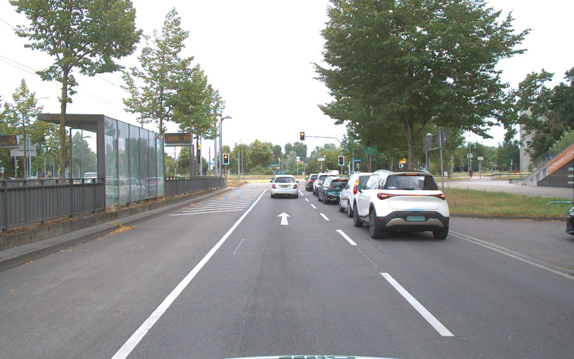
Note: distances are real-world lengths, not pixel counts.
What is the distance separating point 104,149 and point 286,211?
8172 mm

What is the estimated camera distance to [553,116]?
73745 millimetres

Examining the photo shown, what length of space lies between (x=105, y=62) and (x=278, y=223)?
6.95 m

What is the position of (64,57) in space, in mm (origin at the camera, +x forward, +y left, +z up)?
(12398, 5835, 2920)

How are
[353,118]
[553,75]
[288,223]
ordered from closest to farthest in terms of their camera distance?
1. [288,223]
2. [353,118]
3. [553,75]

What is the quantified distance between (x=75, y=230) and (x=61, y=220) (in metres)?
0.49

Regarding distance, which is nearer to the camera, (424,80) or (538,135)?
(424,80)

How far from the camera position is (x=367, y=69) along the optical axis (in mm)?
22372

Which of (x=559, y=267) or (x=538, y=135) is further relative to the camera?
(x=538, y=135)

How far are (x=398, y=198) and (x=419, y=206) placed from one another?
0.50 meters

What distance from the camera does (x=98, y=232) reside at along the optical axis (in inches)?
458

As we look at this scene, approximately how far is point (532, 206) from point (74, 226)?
16478mm

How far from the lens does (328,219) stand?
55.0 ft

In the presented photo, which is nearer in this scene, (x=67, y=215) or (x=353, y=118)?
(x=67, y=215)

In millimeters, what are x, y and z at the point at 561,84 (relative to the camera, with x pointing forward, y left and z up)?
(77014, -43018, 14031)

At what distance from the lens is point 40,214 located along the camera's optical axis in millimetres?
10277

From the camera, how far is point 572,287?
659 centimetres

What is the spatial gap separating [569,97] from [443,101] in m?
66.5

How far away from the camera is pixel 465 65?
77.9 ft

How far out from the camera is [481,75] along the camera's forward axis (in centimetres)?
2209

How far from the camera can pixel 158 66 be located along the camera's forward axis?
21513mm

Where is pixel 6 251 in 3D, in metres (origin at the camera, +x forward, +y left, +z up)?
(8.58, 5.07, -1.27)

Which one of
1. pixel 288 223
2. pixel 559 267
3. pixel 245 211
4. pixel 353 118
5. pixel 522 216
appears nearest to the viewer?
pixel 559 267
